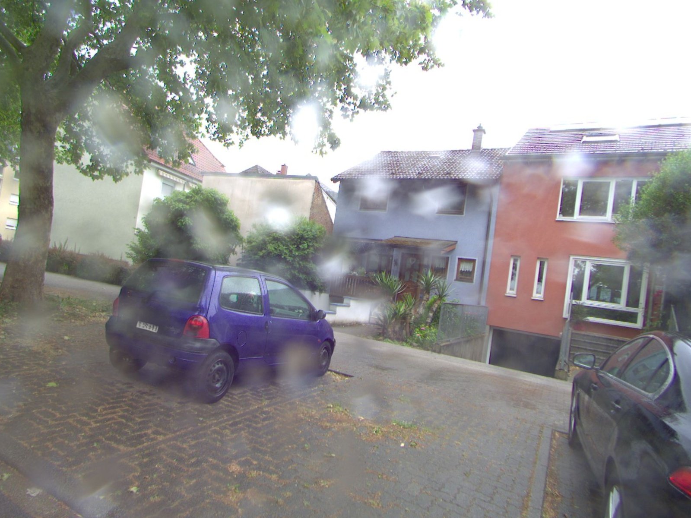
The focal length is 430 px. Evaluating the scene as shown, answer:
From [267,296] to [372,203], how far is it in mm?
14557

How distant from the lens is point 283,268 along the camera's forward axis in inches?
673

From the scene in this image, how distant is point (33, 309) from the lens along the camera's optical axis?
24.1 ft

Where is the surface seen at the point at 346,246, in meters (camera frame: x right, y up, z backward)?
(0.00, 0.58, -20.36)

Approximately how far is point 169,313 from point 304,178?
694 inches

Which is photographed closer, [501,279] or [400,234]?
[501,279]

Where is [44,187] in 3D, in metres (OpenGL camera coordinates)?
(-5.56, 1.28, -7.59)

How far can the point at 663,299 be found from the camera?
1390 centimetres

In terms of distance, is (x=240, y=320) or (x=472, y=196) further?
(x=472, y=196)

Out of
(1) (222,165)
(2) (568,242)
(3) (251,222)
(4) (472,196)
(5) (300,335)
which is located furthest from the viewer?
(1) (222,165)

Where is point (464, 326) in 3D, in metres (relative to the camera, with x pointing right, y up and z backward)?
(3.55, -1.93, -12.91)

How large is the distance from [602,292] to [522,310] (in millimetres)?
2505

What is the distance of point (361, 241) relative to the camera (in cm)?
1909

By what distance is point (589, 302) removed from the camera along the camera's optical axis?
14.7 m

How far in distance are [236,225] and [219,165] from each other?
18.7 meters

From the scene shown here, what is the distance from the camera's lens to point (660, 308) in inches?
468

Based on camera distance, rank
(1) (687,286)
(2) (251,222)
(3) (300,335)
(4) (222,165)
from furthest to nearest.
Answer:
(4) (222,165), (2) (251,222), (1) (687,286), (3) (300,335)

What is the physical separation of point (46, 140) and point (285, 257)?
10.5 m

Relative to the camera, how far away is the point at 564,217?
15.6 meters

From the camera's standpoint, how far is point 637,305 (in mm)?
14157

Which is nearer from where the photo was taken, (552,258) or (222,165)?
(552,258)

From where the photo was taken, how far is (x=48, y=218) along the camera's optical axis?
7.74m

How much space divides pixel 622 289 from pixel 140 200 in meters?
24.5
